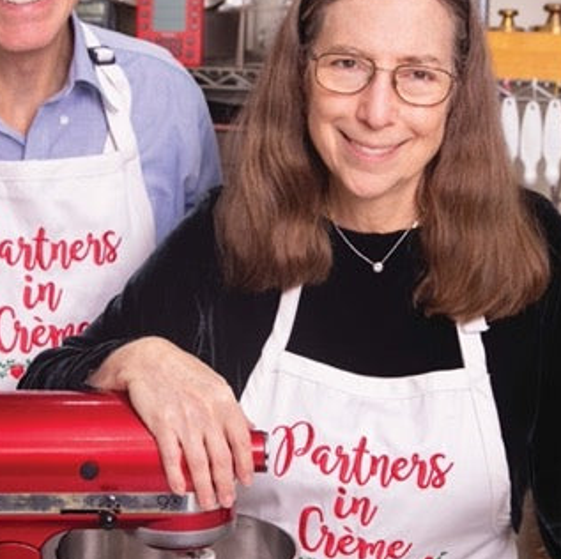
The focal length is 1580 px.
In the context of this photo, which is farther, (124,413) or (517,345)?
(517,345)

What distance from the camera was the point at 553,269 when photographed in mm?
1580

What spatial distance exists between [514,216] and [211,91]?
4.81 ft

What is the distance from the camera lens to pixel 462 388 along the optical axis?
1562mm

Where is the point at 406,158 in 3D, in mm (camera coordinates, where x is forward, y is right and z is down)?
(1508, 120, -116)

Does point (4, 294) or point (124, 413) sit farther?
point (4, 294)

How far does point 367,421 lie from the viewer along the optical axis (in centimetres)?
156

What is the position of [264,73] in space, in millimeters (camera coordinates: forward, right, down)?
(1617, -16, -212)

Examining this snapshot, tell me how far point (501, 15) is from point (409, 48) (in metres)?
1.33

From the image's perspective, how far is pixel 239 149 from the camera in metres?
1.64

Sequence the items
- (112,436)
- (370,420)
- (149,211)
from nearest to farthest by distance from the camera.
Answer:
(112,436), (370,420), (149,211)

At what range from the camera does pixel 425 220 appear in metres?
1.59

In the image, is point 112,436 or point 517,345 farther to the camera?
point 517,345

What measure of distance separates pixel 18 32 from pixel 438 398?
1.97 ft

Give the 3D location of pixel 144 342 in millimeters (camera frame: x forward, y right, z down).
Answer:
(1294, -112, 52)

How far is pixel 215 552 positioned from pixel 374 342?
383 mm

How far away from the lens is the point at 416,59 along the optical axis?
1.47m

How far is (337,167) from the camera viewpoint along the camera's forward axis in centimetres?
153

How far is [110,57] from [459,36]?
0.49 m

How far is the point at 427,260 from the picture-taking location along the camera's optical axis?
1.58m

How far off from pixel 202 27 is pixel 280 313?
4.36 feet

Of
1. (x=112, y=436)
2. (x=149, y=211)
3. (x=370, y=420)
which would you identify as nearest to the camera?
(x=112, y=436)

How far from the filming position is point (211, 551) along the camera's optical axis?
123 centimetres
